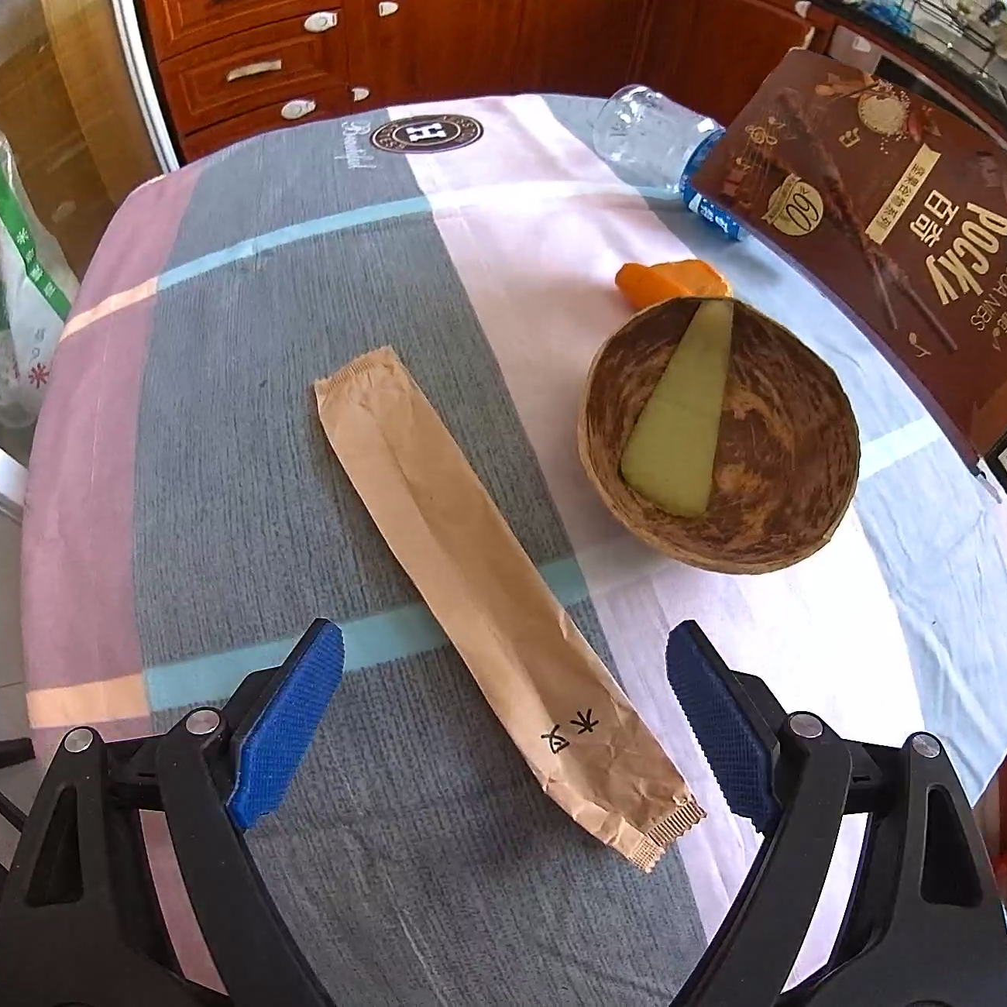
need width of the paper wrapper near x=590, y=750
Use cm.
About 3.3 cm.
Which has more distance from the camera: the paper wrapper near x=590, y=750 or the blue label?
That would be the blue label.
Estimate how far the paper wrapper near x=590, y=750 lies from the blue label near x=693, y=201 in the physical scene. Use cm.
The distance is about 28.6 cm.
